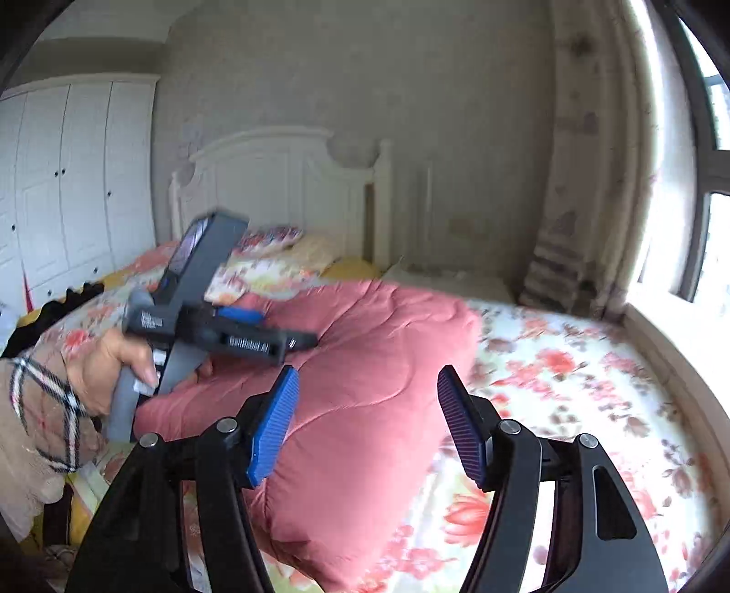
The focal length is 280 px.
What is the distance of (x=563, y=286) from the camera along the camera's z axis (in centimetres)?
76.1

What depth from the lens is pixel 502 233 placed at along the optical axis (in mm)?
1098

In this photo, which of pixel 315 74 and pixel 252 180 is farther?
pixel 252 180

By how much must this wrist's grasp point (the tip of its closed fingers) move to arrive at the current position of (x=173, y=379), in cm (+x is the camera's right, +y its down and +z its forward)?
(-16.2, 2.9, 5.9)

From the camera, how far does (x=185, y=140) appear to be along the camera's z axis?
143.4 cm

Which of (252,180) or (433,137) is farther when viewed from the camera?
(252,180)

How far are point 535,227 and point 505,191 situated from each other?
20.6cm

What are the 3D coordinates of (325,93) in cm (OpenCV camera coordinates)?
(-20.3, -101.4, 108.9)

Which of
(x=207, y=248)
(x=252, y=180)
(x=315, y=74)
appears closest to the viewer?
(x=207, y=248)

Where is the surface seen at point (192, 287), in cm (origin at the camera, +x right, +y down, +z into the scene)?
(-13.3, -1.1, 18.6)

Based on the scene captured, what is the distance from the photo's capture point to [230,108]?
1259 millimetres

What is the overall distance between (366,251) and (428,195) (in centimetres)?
38.5

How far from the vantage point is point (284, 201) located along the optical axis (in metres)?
1.34

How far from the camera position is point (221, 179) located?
4.656 ft

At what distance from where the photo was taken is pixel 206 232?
0.607ft

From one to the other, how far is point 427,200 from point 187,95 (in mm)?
1874

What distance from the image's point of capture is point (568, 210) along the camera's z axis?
714 mm

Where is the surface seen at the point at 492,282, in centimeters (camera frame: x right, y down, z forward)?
(48.7, -7.2, 101.7)

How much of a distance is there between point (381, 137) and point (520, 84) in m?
0.70

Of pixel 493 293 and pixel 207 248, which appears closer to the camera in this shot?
pixel 207 248

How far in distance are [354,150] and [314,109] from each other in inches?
12.68

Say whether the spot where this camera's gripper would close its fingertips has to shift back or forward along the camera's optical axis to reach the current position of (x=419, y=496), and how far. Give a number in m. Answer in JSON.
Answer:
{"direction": "forward", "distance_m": 0.039}

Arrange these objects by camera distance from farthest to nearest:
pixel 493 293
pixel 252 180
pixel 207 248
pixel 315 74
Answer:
pixel 252 180
pixel 315 74
pixel 493 293
pixel 207 248

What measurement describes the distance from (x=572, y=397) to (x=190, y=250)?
0.41 metres

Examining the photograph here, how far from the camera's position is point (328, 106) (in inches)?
43.81

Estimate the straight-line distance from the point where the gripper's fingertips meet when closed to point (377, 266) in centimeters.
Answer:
116.3

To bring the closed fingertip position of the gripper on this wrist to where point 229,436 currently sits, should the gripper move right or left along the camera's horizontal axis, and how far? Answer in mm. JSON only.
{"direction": "left", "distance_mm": 39}
